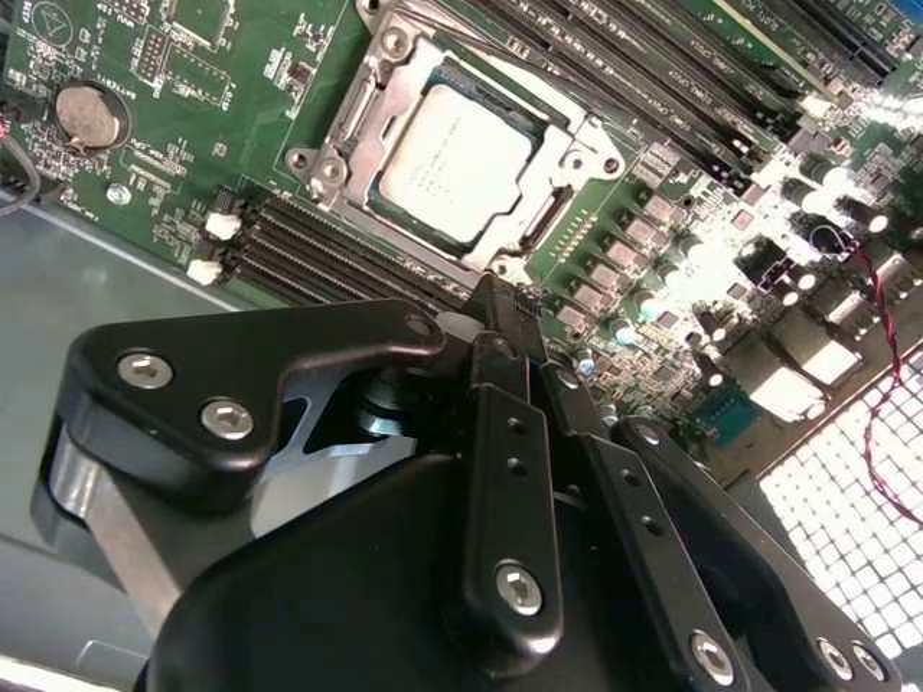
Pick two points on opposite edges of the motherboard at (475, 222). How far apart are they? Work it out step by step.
Real size ~ 30.0 cm
Opposite edges: (95, 222), (910, 222)
Apparent size = 910 - 95 = 815 px
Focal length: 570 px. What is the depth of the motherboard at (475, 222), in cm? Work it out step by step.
Distance from the camera = focal length * real size / apparent size = 570 * 30.0 / 815 = 21.0 cm
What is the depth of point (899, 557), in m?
0.169
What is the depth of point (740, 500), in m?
0.228
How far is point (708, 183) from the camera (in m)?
0.202
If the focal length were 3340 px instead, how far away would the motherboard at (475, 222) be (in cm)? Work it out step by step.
Distance from the camera = focal length * real size / apparent size = 3340 * 30.0 / 815 = 122.9 cm
